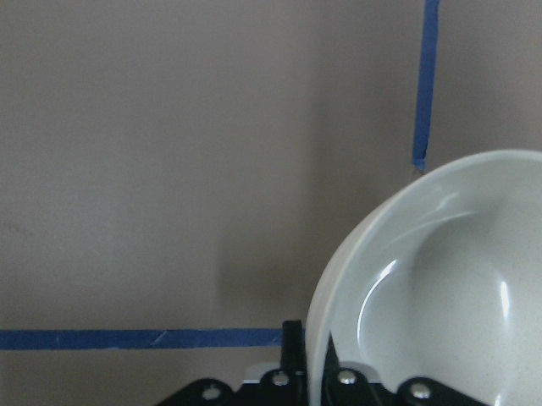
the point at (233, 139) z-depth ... 0.209 m
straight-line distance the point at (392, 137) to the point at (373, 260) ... 0.073 m
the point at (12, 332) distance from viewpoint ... 0.191 m
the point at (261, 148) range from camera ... 0.212 m
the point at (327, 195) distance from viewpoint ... 0.220 m
